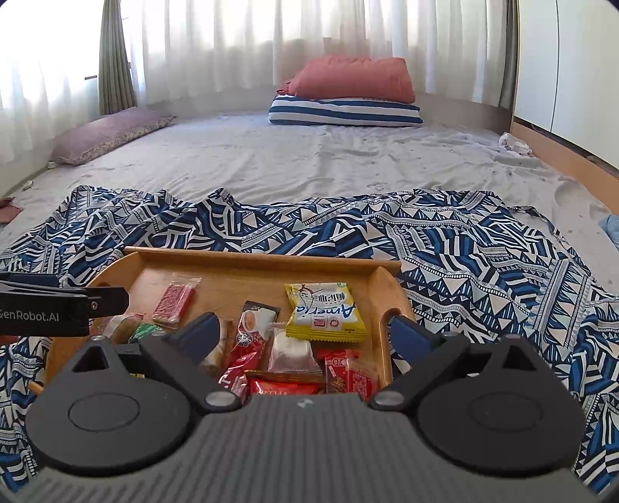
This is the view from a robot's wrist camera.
**Question:** From where this photo was taken, how far away is the point at (479, 66)?
1: 350.1 centimeters 2: 197.8 centimeters 3: 111.8 centimeters 4: 619.5 centimeters
**Answer:** 3: 111.8 centimeters

**Question:** What's the front-to-back distance from the point at (312, 353) to the point at (301, 115), relative to the camera?
1: 41.3 centimeters 2: 84.9 centimeters
**Answer:** 2: 84.9 centimeters

**Question:** Range to the point at (269, 243)?
1: 11.4 centimeters 2: 40.8 centimeters 3: 21.6 centimeters
**Answer:** 2: 40.8 centimeters

**Question:** Judge whether the yellow snack packet at (325, 312) lies more than 55 centimeters away from the camera.
1: Yes 2: No
**Answer:** 2: No

